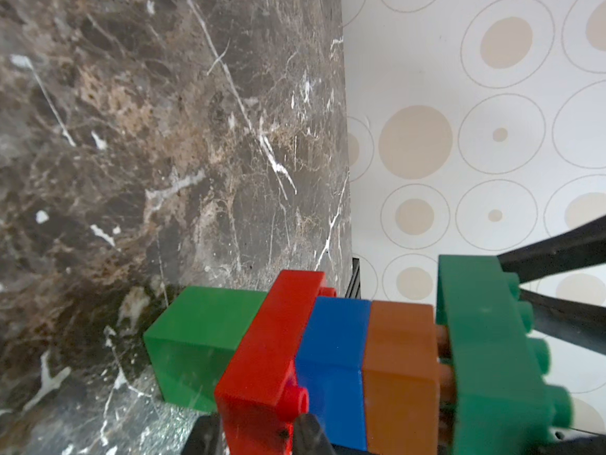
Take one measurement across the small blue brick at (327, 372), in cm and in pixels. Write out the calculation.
Real size ≈ 1.8 cm
Opposite edges: (297, 372), (362, 374)
Size in pixels = √((362 - 297)² + (374 - 372)²) = 65 px
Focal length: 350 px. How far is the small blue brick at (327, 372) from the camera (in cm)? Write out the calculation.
Distance from the camera = focal length · real size / size in pixels = 350 · 1.8 / 65 = 9.7 cm
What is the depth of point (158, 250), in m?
0.137
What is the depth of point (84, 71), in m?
0.105
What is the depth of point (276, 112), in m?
0.255
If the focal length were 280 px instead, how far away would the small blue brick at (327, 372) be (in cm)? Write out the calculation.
Distance from the camera = focal length · real size / size in pixels = 280 · 1.8 / 65 = 7.8 cm
